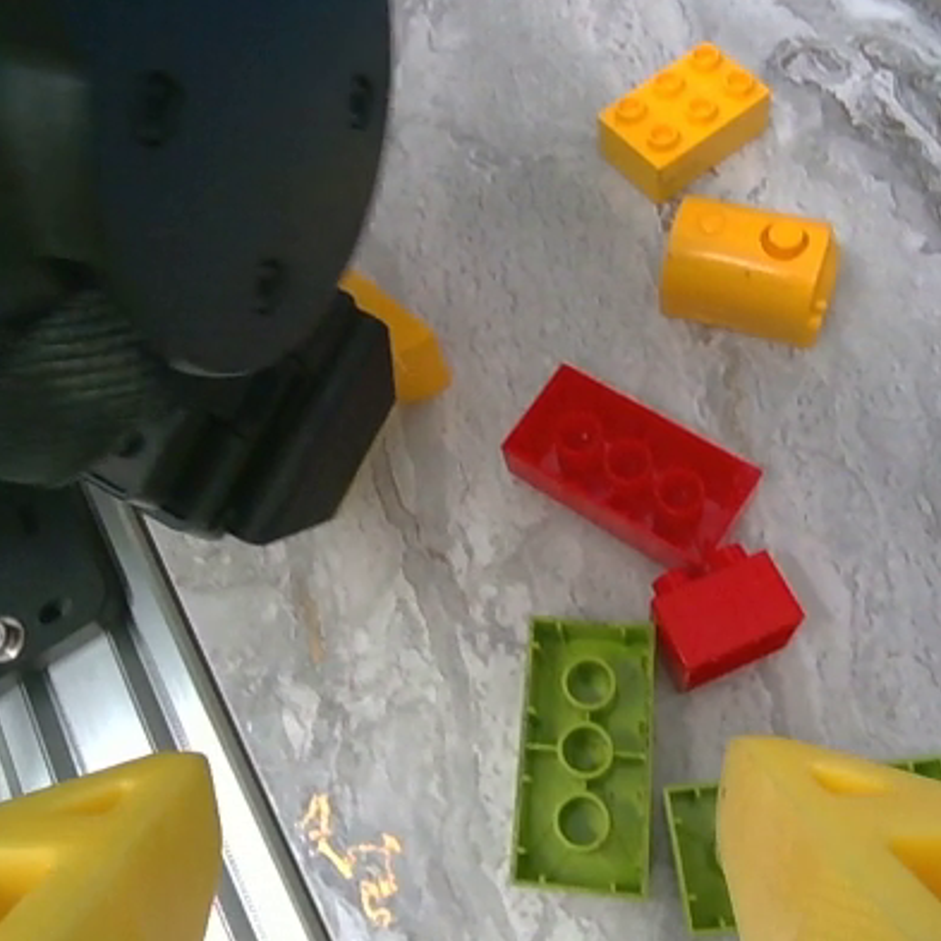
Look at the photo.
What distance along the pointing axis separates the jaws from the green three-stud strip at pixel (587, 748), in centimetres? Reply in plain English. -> Along the gripper's pointing direction, the green three-stud strip at pixel (587, 748) lies ahead of the fingertips by 10.4 centimetres.
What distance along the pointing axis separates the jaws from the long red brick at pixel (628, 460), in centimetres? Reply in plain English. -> Along the gripper's pointing direction, the long red brick at pixel (628, 460) lies ahead of the fingertips by 15.8 centimetres.
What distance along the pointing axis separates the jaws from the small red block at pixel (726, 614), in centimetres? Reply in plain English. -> Along the gripper's pointing direction, the small red block at pixel (726, 614) lies ahead of the fingertips by 11.4 centimetres.
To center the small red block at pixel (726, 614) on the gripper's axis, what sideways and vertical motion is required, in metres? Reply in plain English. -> The in-plane displacement from the gripper axis to the small red block at pixel (726, 614) amounts to 0.064 metres to the right and 0.062 metres down.
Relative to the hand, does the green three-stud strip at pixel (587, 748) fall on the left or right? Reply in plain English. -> With respect to the fingers, the green three-stud strip at pixel (587, 748) is located on the right.
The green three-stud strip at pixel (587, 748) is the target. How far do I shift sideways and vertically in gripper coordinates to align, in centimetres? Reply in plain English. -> In the end effector's frame, pointing the fingers straight at the green three-stud strip at pixel (587, 748) calls for a shift of 3.2 centimetres to the right and 9.4 centimetres down.
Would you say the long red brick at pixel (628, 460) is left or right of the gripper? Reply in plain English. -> The long red brick at pixel (628, 460) is positioned to the gripper's right.
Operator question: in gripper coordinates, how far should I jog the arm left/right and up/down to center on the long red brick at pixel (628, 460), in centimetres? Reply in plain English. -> To center the long red brick at pixel (628, 460) on the tool axis, the gripper moves 4.7 centimetres to the right and 4.3 centimetres down.
